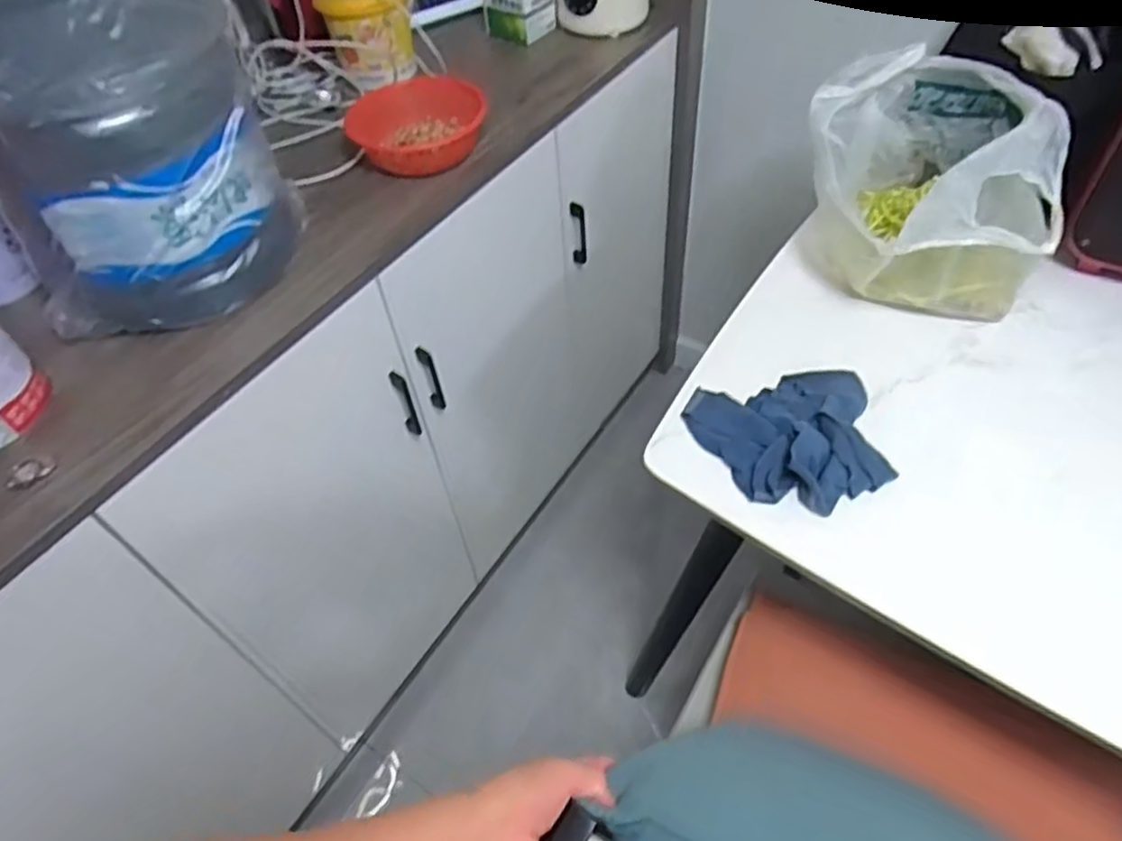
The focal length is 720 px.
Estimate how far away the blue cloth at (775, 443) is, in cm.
76.7
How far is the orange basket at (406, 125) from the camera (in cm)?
98.1
